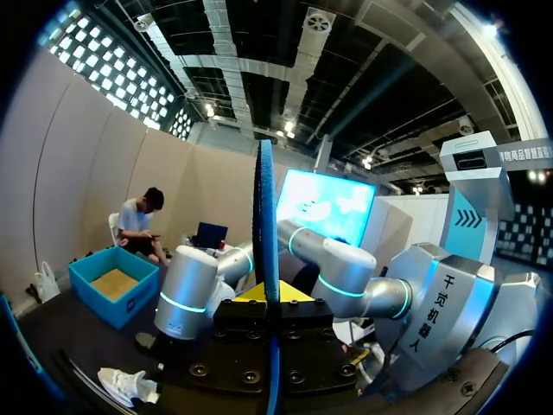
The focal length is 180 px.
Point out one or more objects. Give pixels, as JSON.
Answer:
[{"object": "insole", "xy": [266, 225]}]

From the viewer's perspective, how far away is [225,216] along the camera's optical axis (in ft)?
8.175

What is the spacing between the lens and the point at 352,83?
3.408 metres

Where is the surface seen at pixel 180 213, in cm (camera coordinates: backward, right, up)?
(-258.8, -148.3, -2.3)

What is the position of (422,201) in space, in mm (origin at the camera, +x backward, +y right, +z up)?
(-2400, 2535, 168)

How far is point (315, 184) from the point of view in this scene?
1948 millimetres

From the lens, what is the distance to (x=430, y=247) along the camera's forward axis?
1.310 ft

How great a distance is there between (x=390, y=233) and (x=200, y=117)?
26.658ft

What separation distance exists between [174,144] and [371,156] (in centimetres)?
665.7

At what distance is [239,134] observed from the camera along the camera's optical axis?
7.506m

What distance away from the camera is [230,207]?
248.9 cm

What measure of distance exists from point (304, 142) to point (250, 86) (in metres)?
3.297

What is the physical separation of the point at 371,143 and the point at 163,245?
6.802m

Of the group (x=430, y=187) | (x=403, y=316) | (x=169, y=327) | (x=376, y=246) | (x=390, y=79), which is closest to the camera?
(x=169, y=327)

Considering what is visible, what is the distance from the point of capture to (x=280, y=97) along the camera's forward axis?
16.240 ft

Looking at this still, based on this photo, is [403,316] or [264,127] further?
[264,127]

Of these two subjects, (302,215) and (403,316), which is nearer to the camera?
(403,316)

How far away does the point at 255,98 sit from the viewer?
5302mm
